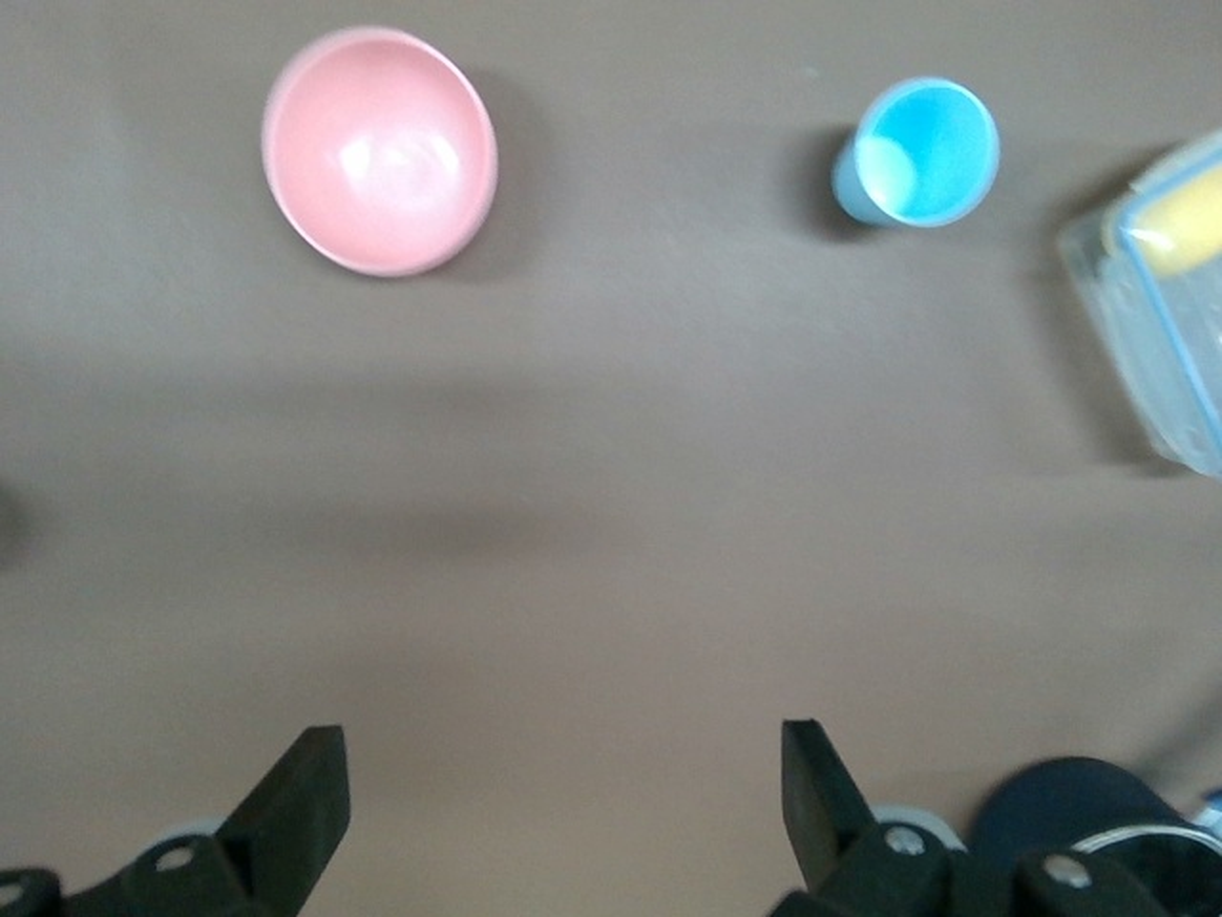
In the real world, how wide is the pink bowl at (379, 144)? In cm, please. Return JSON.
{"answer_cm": 13.9}
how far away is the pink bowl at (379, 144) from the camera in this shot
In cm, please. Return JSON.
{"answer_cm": 46.9}
